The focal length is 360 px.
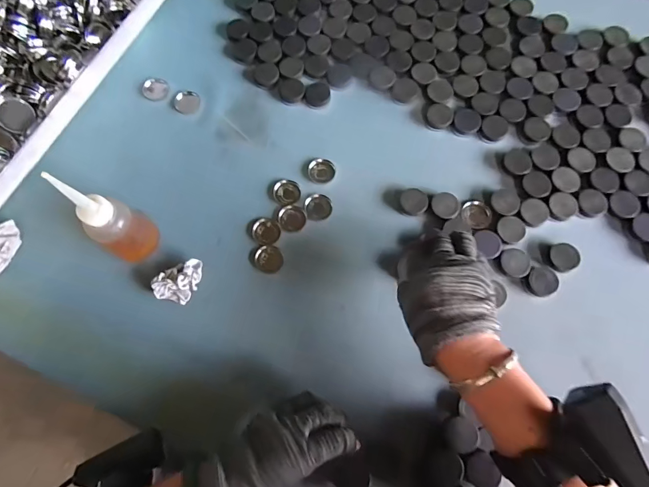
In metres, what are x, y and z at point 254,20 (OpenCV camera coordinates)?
(-0.101, -0.321, 0.520)

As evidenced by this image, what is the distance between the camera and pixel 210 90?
492 millimetres

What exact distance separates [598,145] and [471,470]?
0.41m

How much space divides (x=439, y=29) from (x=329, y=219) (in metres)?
0.32

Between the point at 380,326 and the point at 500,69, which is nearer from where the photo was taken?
the point at 380,326

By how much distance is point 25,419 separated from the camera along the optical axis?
989 millimetres

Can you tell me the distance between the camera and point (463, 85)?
1.601 feet

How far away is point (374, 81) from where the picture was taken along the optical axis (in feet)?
1.61

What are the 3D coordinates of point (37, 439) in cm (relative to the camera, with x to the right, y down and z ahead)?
(-84.6, 57.9, 99.7)

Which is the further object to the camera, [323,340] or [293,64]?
[293,64]

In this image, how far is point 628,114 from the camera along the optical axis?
47.8 centimetres

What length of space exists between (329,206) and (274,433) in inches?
10.17

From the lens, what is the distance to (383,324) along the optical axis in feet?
1.33

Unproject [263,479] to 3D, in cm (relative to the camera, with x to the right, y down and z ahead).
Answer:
(-5.0, 19.3, 28.6)

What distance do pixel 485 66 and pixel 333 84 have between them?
0.667ft

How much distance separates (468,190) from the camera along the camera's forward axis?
45.9 centimetres

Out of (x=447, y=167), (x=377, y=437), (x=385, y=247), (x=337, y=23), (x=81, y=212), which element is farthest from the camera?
(x=337, y=23)

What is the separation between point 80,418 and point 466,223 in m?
1.23

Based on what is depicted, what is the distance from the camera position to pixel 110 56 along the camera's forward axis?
0.41 metres

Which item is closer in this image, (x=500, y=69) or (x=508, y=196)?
(x=508, y=196)

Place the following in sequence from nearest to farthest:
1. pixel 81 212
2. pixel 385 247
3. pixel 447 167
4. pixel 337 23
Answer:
pixel 81 212
pixel 385 247
pixel 447 167
pixel 337 23

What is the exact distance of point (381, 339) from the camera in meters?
0.40

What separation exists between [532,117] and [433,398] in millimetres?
368
